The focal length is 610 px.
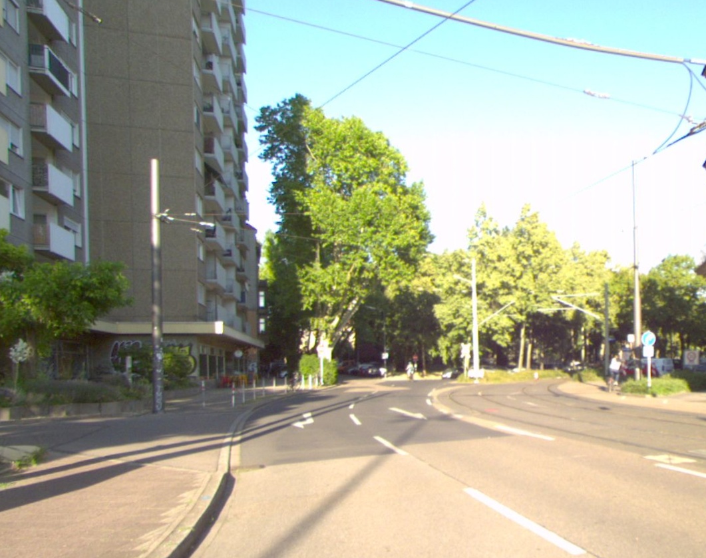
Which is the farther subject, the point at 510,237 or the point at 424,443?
the point at 510,237

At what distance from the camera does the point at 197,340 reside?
3993cm

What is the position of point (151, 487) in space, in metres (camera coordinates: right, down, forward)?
(-2.61, 2.90, 9.02)

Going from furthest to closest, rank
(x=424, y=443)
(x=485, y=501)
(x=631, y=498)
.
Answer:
(x=424, y=443) → (x=485, y=501) → (x=631, y=498)

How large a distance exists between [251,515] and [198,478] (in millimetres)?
2877

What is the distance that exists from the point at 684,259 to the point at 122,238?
6380cm

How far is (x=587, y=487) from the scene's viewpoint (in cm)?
704

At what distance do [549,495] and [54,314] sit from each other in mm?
18753

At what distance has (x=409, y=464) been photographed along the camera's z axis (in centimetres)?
999

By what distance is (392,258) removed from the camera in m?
52.2

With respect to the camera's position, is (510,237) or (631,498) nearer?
(631,498)

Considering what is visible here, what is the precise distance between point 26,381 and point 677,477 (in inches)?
816

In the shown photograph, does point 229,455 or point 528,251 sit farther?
point 528,251

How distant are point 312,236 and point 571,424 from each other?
5550 cm

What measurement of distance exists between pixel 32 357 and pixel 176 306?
56.9ft

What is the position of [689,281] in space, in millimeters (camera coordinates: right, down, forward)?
(41971, -361, 68900)

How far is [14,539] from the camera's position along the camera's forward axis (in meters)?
6.54

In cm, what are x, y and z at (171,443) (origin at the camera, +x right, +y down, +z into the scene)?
(-369, 365, 1432)

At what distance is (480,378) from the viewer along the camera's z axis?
159 ft

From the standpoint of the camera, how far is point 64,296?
2159cm

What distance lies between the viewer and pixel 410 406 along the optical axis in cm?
2265

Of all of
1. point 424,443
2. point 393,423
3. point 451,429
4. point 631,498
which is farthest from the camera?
point 393,423

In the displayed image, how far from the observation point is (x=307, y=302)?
55897 mm
